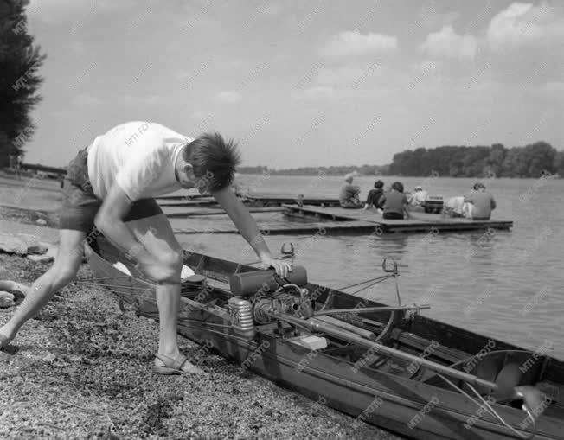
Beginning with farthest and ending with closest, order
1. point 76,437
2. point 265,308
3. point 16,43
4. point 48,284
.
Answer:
1. point 16,43
2. point 265,308
3. point 48,284
4. point 76,437

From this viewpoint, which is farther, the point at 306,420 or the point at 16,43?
the point at 16,43

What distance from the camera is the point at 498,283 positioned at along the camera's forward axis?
452 inches

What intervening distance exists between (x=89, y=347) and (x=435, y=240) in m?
14.0

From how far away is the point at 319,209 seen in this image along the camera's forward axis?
23.2 meters

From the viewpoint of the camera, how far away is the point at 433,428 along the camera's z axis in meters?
4.10

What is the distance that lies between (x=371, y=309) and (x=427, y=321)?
22.8 inches

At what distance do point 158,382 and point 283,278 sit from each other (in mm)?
1392

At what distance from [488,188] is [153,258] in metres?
71.5

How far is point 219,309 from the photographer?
20.4 ft

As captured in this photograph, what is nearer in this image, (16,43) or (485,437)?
(485,437)

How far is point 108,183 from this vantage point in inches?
165

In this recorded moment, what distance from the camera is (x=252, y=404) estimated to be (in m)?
4.60

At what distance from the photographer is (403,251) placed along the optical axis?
15.2 m

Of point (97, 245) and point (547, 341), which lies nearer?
point (547, 341)

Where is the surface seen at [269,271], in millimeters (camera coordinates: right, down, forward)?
(-115, 474, 5004)

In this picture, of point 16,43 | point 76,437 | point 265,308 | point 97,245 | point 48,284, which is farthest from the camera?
point 16,43

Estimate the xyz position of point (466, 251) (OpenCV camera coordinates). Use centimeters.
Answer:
(525, 91, 1559)

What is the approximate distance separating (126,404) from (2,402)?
34.1 inches

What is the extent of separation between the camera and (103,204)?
13.1 ft

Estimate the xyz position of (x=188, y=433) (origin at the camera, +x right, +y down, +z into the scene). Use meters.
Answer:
(-0.67, 1.53, 3.91)

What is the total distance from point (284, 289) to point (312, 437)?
4.63 ft

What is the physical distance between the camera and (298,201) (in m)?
25.8
